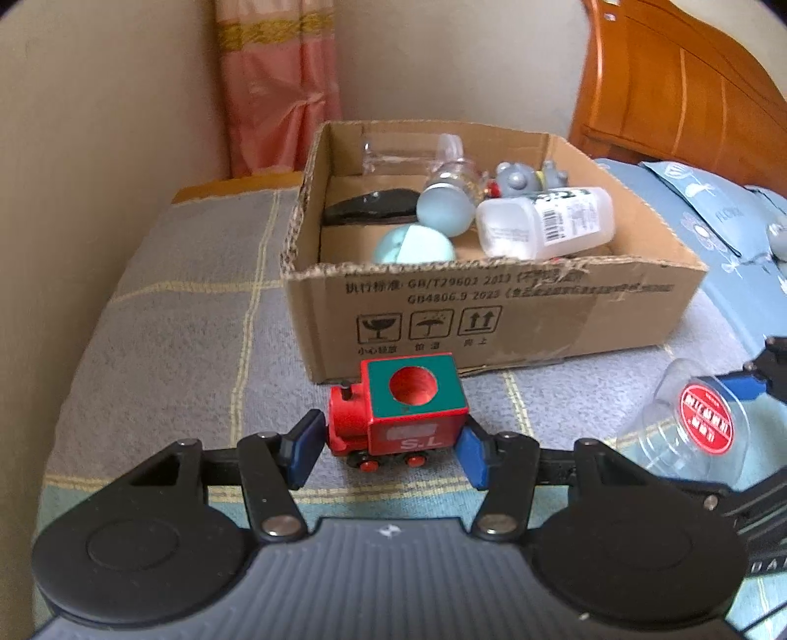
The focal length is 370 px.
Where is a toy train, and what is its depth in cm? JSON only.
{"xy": [406, 409], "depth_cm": 11.8}
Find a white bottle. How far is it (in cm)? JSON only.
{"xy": [553, 223], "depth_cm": 19.6}
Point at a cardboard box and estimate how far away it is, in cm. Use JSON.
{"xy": [496, 312], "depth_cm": 16.3}
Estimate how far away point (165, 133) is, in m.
0.381
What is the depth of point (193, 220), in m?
0.298
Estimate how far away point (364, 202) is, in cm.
27.0
